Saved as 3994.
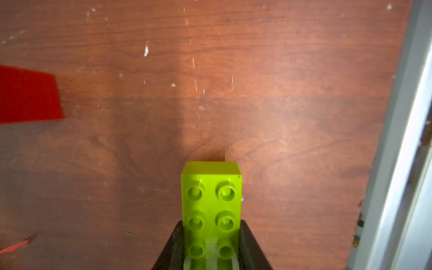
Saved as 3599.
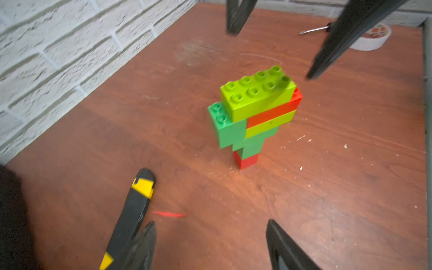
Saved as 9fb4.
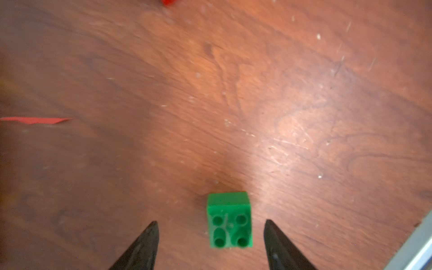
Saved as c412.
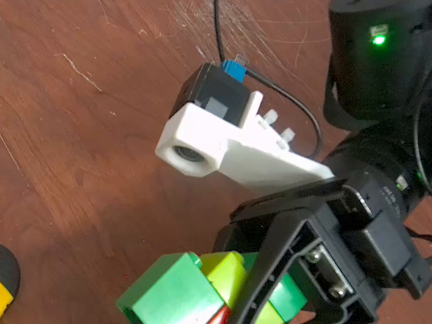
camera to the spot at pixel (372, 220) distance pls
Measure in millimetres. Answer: 207 millimetres
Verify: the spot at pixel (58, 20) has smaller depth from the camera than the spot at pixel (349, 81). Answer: no
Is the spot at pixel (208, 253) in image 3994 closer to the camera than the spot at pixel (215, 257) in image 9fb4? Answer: yes
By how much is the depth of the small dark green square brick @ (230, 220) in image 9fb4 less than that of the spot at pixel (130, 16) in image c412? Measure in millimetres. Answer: 326 millimetres
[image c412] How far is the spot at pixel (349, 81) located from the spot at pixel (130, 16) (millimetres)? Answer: 275 millimetres
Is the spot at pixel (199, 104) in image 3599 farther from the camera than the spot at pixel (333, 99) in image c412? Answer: yes
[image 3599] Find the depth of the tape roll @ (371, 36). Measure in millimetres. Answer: 377 millimetres
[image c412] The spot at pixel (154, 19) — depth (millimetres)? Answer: 448 millimetres
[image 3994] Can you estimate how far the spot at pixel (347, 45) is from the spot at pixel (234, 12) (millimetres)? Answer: 71 millimetres
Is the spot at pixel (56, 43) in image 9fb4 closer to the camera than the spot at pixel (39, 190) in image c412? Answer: yes
